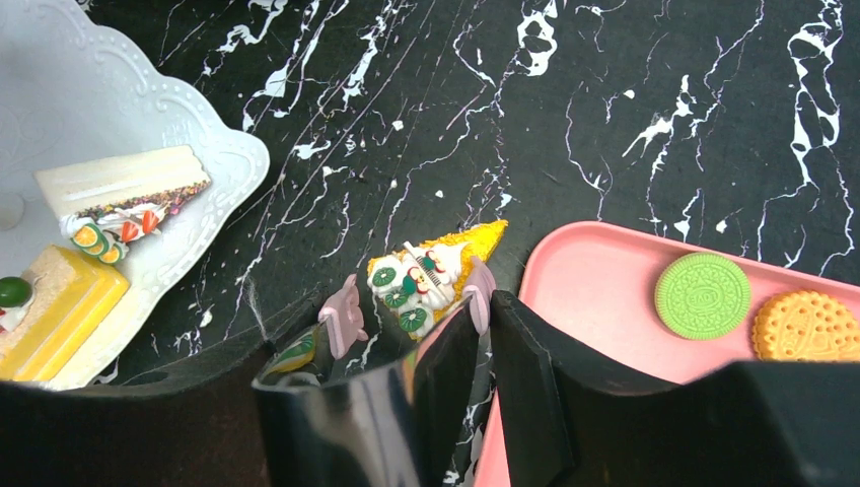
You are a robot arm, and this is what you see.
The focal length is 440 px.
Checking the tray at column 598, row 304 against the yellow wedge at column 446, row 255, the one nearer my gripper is the yellow wedge.
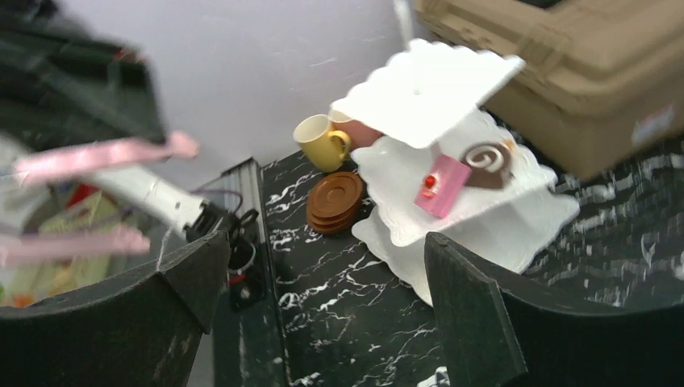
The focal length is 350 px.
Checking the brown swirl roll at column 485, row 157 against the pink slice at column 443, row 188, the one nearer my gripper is the pink slice.
